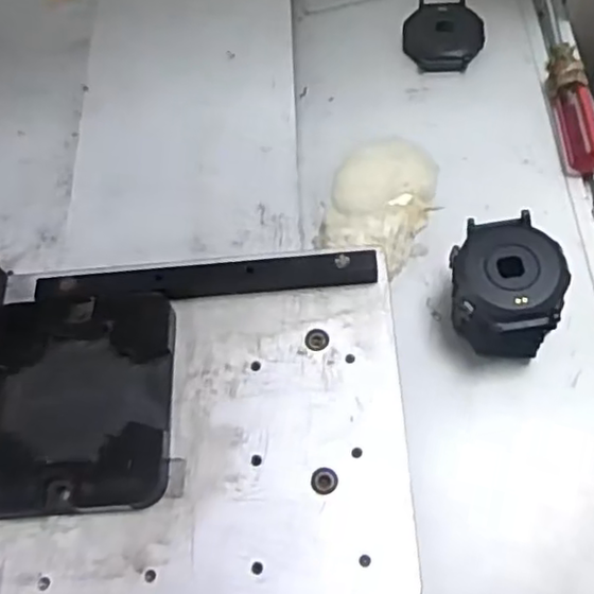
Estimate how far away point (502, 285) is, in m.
0.294
